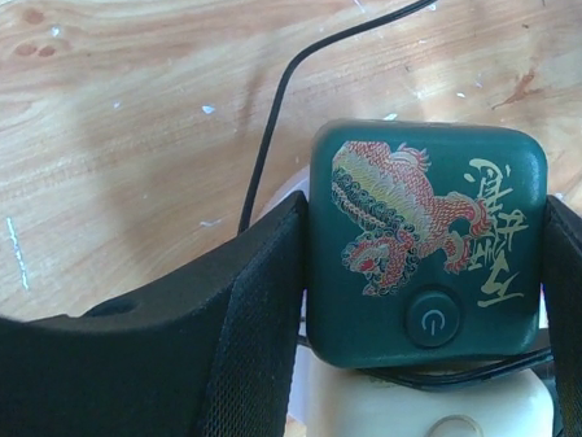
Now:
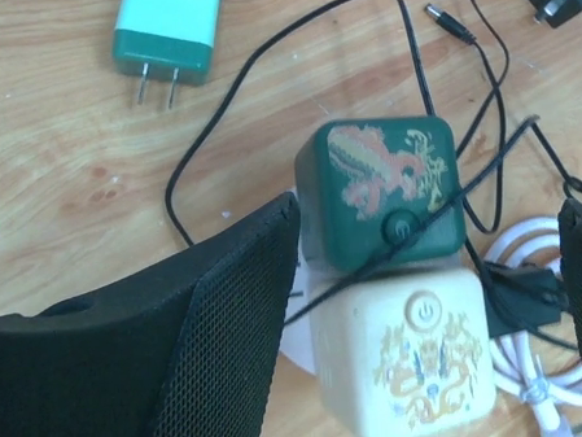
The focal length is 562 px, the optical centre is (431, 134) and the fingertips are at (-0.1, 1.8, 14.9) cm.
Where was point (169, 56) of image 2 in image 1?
out of view
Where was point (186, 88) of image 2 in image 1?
out of view
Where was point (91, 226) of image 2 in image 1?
[11, 91]
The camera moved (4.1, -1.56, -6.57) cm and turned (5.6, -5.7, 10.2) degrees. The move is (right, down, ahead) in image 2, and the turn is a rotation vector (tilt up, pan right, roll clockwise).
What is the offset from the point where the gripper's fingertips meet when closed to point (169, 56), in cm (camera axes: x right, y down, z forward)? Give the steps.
Match in image 1: out of view, so can't triangulate
Estimated depth ≈ 24.8 cm
Right of the camera ≈ -11.7 cm
Down from the camera ≈ -3.5 cm
Offset = (right, down, depth) - fingertips = (-11.7, -3.5, 24.8) - (-0.1, 1.8, 14.9) = (-11.6, -5.3, 9.9) cm
Between the fingers? no
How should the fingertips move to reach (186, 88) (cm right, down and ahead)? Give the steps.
Match in image 1: out of view, so can't triangulate
Estimated depth ≈ 27.3 cm
Right of the camera = (x - centre x) * depth / focal length = (186 - 431) * 27.3 / 562 = -11.9 cm
Down from the camera = (y - centre y) * depth / focal length = (88 - 134) * 27.3 / 562 = -2.2 cm
Offset = (right, down, depth) - fingertips = (-11.9, -2.2, 27.3) - (-0.1, 1.8, 14.9) = (-11.8, -4.0, 12.4) cm
Between the fingers? no
